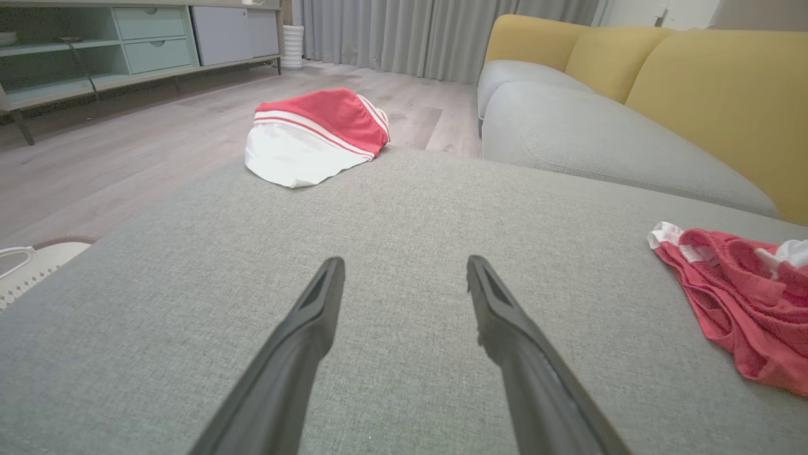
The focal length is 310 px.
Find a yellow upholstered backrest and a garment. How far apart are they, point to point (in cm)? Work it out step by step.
Yellow upholstered backrest: pixel (719, 87), depth: about 85.8 cm
Garment: pixel (320, 131), depth: about 39.5 cm
Offset across the image: about 108.9 cm
Depth offset = 85.8 - 39.5 = 46.3 cm
Straight-line distance = sqrt(offset across the image^2 + depth offset^2) = sqrt(108.9^2 + 46.3^2) = 118.3 cm
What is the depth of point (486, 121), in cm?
140.9
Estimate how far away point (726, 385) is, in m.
0.18
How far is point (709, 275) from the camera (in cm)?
24.2
